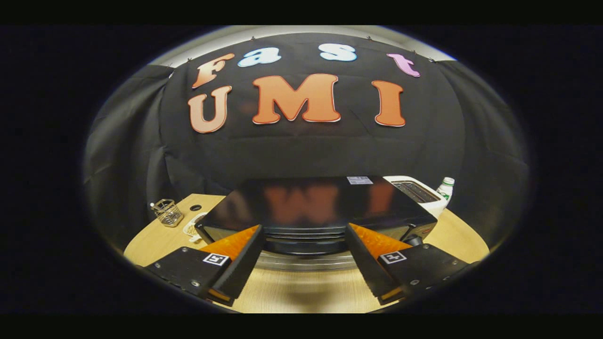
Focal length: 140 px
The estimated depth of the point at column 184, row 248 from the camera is 73 mm.
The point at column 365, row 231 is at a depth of 118 mm.
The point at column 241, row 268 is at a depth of 85 mm.
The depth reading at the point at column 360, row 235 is 114 mm.
